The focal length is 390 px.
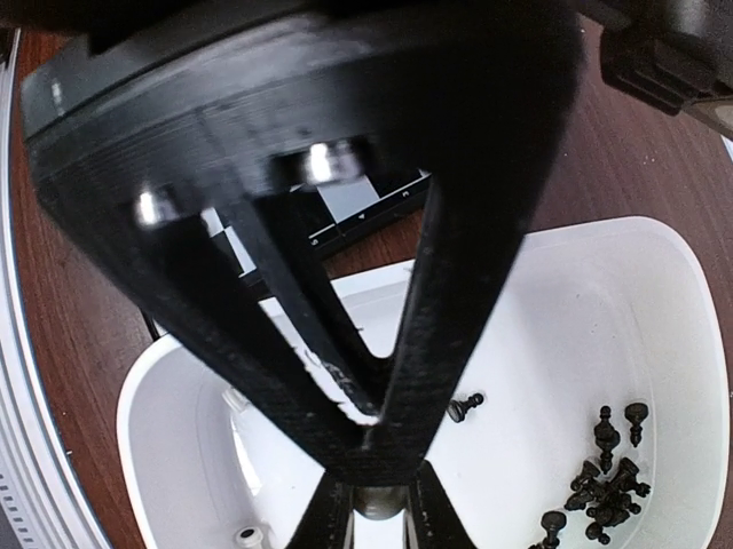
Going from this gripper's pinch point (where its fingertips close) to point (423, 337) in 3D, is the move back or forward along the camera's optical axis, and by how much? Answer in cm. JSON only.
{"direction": "back", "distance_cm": 4.5}

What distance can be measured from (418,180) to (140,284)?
0.22 metres

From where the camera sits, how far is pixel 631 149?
277 mm

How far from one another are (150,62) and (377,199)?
21.6cm

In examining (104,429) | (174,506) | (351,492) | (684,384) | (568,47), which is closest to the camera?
(568,47)

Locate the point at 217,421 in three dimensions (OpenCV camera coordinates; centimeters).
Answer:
(-10.1, 9.7, 22.6)

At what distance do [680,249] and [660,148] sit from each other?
163mm

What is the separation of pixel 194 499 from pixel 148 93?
0.798 ft

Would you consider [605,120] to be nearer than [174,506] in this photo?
No

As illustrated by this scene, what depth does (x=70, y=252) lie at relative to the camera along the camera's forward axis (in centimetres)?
24.1

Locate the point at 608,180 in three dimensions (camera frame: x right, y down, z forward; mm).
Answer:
(192, -75, 271)

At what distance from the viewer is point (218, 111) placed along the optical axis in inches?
1.22

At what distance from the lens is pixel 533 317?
0.820 feet

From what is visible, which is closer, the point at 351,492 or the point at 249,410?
the point at 351,492

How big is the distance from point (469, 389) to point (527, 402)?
0.04 meters

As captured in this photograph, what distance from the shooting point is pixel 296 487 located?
0.747ft

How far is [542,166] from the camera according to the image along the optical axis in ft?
0.11

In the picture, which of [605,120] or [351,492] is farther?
[605,120]

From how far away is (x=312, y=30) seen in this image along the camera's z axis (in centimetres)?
2.7

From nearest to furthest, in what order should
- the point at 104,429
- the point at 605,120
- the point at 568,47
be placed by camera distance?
the point at 568,47, the point at 104,429, the point at 605,120

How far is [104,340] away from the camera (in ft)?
0.77

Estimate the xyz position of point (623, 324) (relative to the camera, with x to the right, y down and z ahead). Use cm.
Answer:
(18.8, 4.0, 24.8)

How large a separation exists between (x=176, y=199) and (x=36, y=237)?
1.095ft

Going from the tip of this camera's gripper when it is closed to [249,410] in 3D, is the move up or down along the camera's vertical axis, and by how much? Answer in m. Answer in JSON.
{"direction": "down", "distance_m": 0.035}

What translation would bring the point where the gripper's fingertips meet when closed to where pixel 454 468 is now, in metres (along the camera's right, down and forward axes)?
(0.053, 0.078, 0.142)

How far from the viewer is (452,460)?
235 mm

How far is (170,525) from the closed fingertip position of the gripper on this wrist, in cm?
16.1
